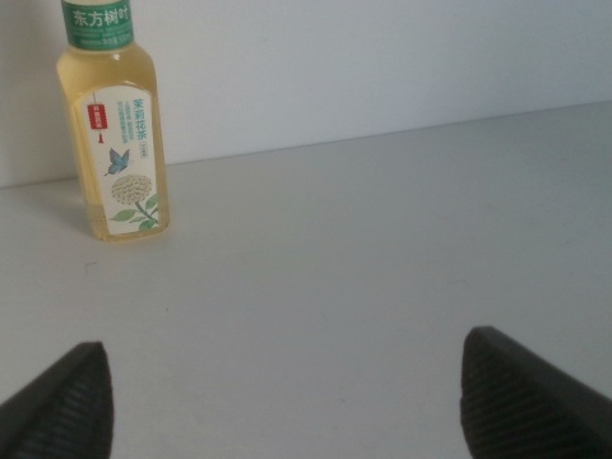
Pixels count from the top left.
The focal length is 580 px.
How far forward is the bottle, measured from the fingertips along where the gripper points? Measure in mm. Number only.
285
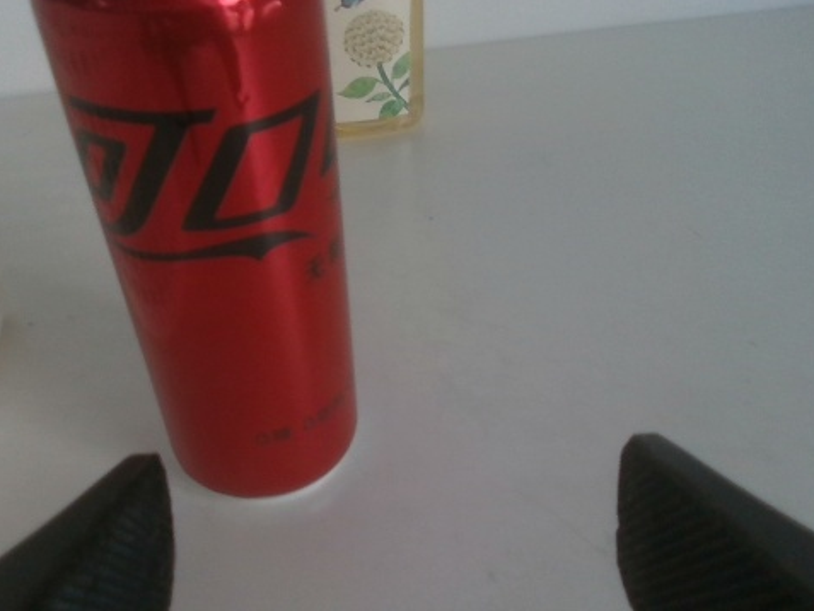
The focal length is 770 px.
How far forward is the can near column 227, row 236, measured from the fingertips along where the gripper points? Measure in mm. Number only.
56
